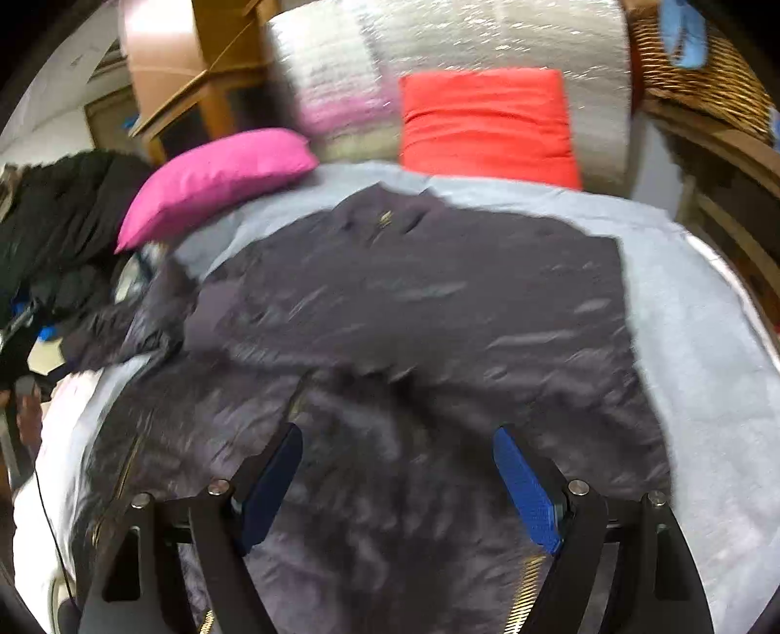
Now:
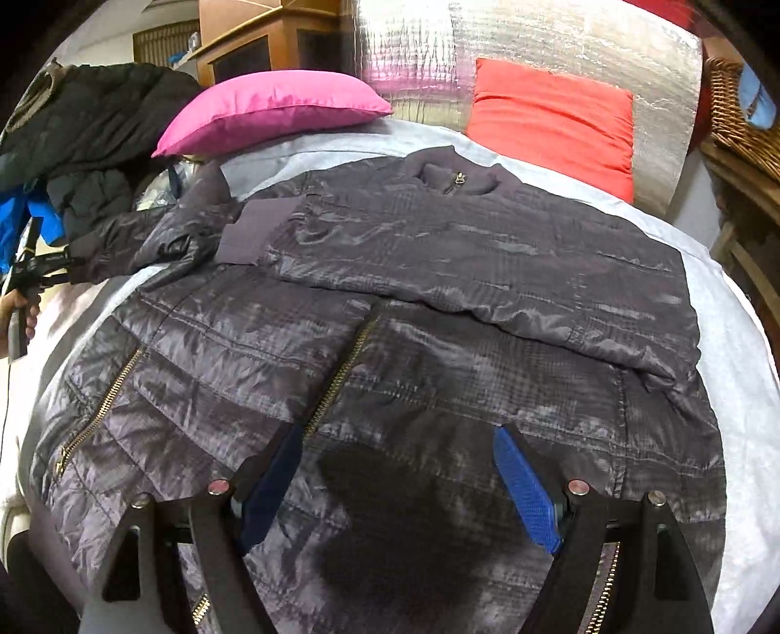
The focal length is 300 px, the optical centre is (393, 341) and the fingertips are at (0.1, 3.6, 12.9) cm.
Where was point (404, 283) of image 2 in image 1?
[321, 357]
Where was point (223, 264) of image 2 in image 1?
[190, 352]
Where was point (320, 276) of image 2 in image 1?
[260, 359]
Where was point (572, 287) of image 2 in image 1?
[482, 324]
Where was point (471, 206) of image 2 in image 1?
[392, 251]
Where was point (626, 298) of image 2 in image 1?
[541, 319]
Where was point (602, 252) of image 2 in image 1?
[523, 269]
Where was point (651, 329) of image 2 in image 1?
[566, 349]
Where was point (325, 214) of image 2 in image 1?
[259, 296]
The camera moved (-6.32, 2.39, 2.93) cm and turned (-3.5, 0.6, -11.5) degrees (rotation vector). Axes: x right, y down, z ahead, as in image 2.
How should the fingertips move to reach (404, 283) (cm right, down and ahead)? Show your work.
Same point in image 1: (321, 357)
Lens distortion: small
With the camera's turn undone = (321, 357) rotated by (3.5, -0.6, 11.5) degrees = (318, 324)
Disparity in x = 318 - 404 = -86 px
Pixels from centre = 318 - 393 = -75 px
Depth = (focal length * move right - pixels from centre * move ahead) / disparity = (300 * (-6.32) - (-75) * 2.93) / (-86) = (-1896 - (-219.75)) / (-86) = -1676.25 / (-86) = 19.5 cm
Right of the camera = (x - centre x) * depth / focal length = (404 - 393) * 19.5 / 300 = 0.7 cm
Down from the camera = (y - centre y) * depth / focal length = (283 - 341) * 19.5 / 300 = -3.8 cm
Offset = (right, down, depth) - fingertips = (0.7, -3.8, 19.5) - (0.1, 3.6, 12.9) = (0.6, -7.4, 6.6) cm
Between the fingers? no
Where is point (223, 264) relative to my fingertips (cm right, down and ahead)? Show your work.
Same point in image 1: (190, 352)
Lens distortion: too large to triangulate
Estimated depth ~ 25.3 cm
Right of the camera ~ -16.7 cm
Down from the camera ~ -7.6 cm
Offset = (right, down, depth) - fingertips = (-16.7, -7.6, 25.3) - (0.1, 3.6, 12.9) = (-16.8, -11.2, 12.4) cm
Between the fingers? no
